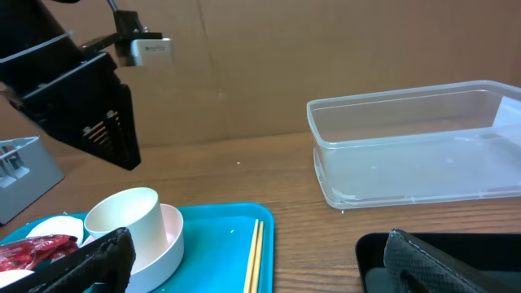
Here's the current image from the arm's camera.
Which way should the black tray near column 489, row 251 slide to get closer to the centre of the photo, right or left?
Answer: left
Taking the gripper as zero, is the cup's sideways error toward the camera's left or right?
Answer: left
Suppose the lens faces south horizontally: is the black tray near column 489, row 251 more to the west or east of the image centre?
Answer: west
